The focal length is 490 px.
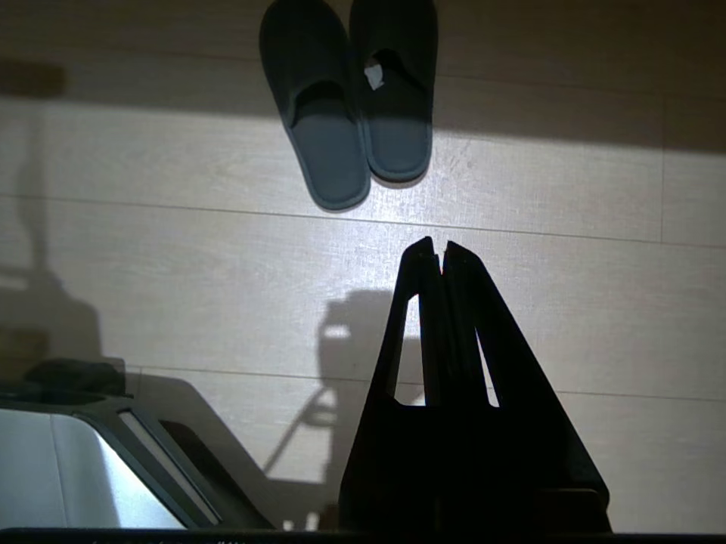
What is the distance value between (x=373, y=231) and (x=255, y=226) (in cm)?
14.7

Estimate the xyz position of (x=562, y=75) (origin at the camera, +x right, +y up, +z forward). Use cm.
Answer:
(26.2, 25.8, 62.0)

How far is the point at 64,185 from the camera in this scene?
2.072 ft

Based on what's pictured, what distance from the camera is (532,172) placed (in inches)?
24.18

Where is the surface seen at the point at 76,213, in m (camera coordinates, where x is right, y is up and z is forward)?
(-0.352, 0.072, 0.628)

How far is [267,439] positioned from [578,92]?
59.1cm

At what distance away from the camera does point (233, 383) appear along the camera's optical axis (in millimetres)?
607

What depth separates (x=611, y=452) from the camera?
1.923 ft

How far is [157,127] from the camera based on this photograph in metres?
0.63

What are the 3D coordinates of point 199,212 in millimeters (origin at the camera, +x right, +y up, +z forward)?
(-202, 74, 624)

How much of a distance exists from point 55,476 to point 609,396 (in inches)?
22.66

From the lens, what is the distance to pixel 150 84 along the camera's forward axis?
636mm

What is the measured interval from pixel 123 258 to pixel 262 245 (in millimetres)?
170

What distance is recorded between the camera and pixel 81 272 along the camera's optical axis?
62.3cm

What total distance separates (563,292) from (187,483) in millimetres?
465

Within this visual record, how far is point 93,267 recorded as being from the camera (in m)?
0.62

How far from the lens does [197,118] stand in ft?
2.08

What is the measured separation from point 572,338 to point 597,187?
19.7 cm
